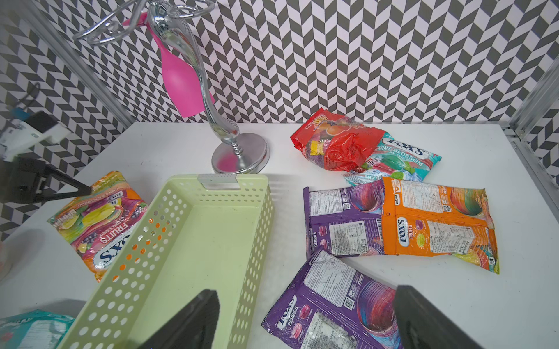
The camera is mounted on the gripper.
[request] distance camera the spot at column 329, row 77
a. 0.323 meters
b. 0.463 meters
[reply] b. 0.463 meters
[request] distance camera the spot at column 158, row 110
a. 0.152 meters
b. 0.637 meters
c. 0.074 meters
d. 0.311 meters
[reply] b. 0.637 meters
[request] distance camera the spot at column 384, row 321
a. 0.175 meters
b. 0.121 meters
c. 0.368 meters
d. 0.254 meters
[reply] d. 0.254 meters
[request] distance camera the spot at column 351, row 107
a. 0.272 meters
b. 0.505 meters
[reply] b. 0.505 meters
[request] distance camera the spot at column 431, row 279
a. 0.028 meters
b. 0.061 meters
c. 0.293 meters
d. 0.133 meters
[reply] c. 0.293 meters
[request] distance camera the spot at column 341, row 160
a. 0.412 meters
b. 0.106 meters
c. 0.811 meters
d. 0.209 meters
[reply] a. 0.412 meters
